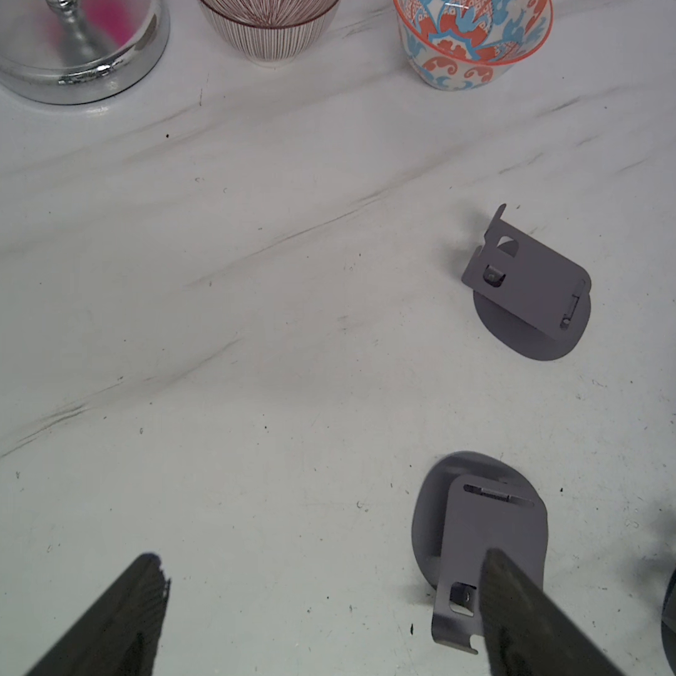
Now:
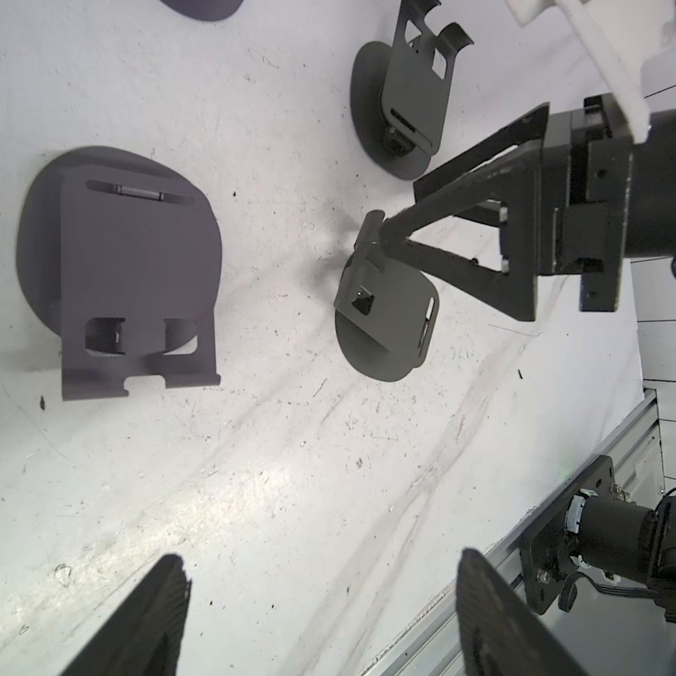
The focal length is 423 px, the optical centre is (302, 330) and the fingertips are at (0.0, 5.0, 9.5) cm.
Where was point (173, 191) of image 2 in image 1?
[517, 495]
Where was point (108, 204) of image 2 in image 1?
[475, 502]
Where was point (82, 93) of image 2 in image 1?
[462, 417]
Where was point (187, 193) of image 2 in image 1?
[527, 496]
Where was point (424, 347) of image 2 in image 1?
out of view
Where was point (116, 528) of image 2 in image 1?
out of view
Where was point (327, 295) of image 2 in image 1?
[652, 599]
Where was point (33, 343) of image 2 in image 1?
[413, 583]
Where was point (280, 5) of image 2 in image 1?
[609, 338]
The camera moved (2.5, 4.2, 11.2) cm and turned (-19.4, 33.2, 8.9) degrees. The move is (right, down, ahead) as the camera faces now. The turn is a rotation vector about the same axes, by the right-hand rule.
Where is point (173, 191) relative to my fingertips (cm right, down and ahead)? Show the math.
In image 1: (517, 495)
Lens distortion: small, but non-square pixels can throw off triangulation
Depth by eye ≈ 17.6 cm
Right of the camera ≈ -5.4 cm
Down from the camera ≈ -5.4 cm
Offset = (right, down, depth) - fingertips = (-5.4, -5.4, 17.6) - (0.0, 5.0, 9.5) = (-5.4, -10.4, 8.1) cm
Between the fingers? no
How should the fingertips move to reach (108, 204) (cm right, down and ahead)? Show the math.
In image 1: (475, 502)
Lens distortion: small, but non-square pixels can throw off triangulation
Depth by eye ≈ 16.0 cm
Right of the camera ≈ -7.4 cm
Down from the camera ≈ -4.5 cm
Offset = (right, down, depth) - fingertips = (-7.4, -4.5, 16.0) - (0.0, 5.0, 9.5) = (-7.4, -9.5, 6.5) cm
Between the fingers? no
